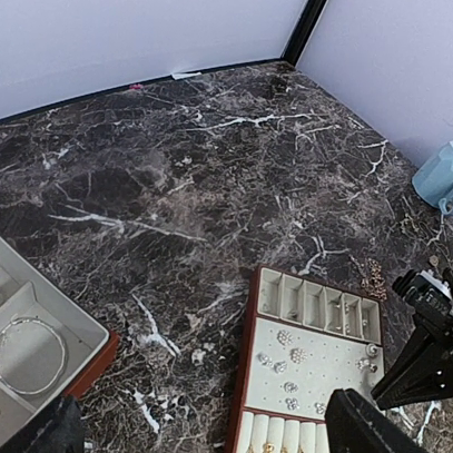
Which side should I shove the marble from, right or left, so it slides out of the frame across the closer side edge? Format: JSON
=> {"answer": "right"}
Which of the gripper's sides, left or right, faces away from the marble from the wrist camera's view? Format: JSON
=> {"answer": "right"}
